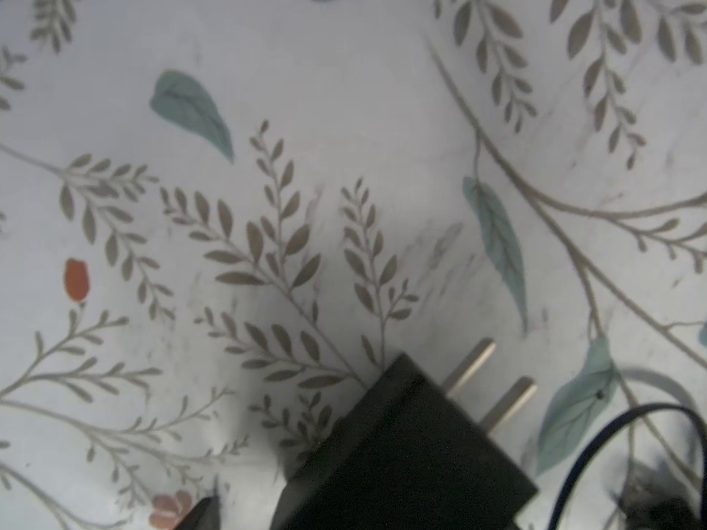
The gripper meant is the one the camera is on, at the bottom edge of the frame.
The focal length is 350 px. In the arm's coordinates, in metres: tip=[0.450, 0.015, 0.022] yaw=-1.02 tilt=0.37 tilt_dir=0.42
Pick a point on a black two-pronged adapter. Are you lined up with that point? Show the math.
Black two-pronged adapter: at (396, 481)
Spot straight below the gripper: (340, 520)
Gap right in the picture ≈ 0.010 m
Gap up in the picture ≈ 0.022 m
Picture right, in the arm's axes = (cos(yaw), sin(yaw)) = (cos(-1.02), sin(-1.02)) = (0.523, -0.852)
Picture up, in the arm's axes = (-sin(yaw), cos(yaw)) = (0.852, 0.523)
Move = gap right · picture right + gap up · picture up = 0.010 · (0.523, -0.852) + 0.022 · (0.852, 0.523) = (0.024, 0.003) m
Goal = tip + move = (0.450, 0.015) + (0.024, 0.003) = (0.474, 0.018) m
Length of the move = √(0.024² + 0.003²) = 0.024 m
Lined up (within 0.02 m)? 0.024 ≥ 0.02, so no
